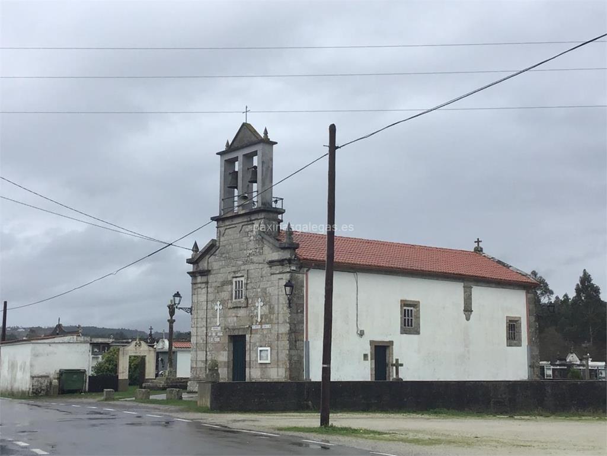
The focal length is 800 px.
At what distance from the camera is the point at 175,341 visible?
5872 centimetres

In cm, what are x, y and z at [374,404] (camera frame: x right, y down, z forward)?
(239, 589, 2664)

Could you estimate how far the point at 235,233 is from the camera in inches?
1298

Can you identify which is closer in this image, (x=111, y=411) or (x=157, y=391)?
(x=111, y=411)

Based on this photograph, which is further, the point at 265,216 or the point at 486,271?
the point at 486,271

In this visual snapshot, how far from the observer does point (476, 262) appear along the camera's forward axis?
39.1m

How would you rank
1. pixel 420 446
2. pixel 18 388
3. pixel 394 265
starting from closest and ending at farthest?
pixel 420 446
pixel 394 265
pixel 18 388

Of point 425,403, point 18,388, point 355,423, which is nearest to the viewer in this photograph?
point 355,423

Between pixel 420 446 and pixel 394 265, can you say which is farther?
pixel 394 265

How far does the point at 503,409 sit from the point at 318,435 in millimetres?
13313

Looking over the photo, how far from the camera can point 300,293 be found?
98.6ft

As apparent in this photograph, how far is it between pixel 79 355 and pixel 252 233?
14528mm

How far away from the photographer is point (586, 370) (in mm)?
37688

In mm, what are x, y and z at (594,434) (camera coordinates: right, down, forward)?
(7497, 5308, 20484)

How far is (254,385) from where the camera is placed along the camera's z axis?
24.8m

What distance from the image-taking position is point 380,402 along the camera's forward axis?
2673 centimetres

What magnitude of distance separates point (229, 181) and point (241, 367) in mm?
7744

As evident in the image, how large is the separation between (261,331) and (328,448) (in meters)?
16.1

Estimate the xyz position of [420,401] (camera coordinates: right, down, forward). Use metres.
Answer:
(4.04, 6.00, 27.50)

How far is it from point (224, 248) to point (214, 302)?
2377 millimetres

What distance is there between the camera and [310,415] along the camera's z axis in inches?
956

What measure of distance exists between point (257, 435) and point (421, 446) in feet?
11.7

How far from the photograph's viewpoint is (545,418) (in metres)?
27.5
